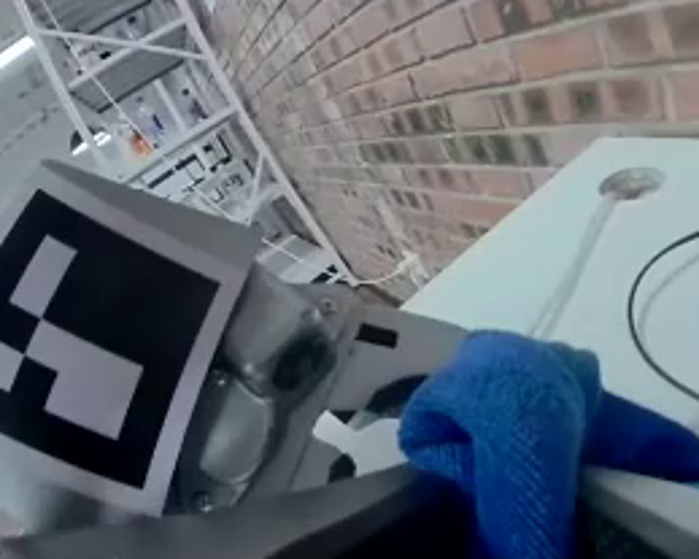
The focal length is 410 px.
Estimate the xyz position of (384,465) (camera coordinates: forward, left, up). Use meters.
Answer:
(0.217, -0.014, -0.100)

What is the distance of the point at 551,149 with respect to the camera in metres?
0.456

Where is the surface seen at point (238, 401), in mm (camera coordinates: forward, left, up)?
(113, 30, -32)

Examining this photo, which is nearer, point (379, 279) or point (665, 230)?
point (665, 230)

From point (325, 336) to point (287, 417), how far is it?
0.025 m

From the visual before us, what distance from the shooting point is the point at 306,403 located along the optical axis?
12.3 centimetres

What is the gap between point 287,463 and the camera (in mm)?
118

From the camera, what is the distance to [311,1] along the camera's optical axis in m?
0.751

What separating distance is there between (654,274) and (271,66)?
4.170ft

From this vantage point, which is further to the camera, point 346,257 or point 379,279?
point 346,257

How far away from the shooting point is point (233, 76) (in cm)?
170.6

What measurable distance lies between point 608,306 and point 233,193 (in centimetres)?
222.2

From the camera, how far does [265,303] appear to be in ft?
0.379

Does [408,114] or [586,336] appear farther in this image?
[408,114]

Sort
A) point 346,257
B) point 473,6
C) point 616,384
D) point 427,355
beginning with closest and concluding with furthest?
point 427,355
point 616,384
point 473,6
point 346,257

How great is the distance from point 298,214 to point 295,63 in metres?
1.138

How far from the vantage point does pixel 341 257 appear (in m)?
2.098

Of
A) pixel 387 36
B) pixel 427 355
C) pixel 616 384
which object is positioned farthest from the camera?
pixel 387 36

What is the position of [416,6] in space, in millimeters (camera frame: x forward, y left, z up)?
(503, -68, 379)

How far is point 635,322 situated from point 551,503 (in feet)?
0.529

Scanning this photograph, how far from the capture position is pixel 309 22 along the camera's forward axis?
0.816 meters

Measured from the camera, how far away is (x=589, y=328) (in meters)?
0.200

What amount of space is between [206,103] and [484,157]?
2.070m
